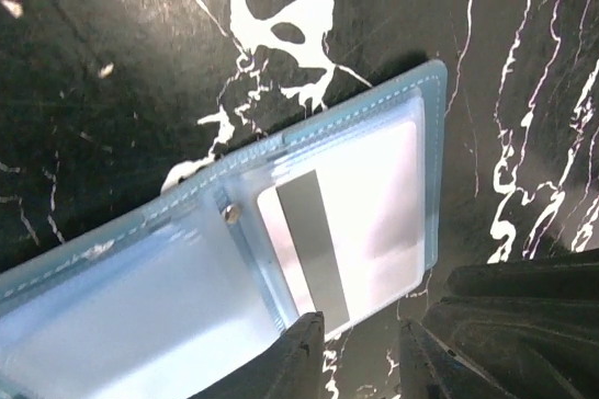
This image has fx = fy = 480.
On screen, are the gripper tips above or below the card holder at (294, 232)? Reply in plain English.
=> In the photo, the gripper tips are below the card holder at (294, 232).
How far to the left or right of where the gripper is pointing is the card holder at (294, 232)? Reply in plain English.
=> Maybe 0.020 m to the left.
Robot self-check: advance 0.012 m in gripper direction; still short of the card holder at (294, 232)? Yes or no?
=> yes
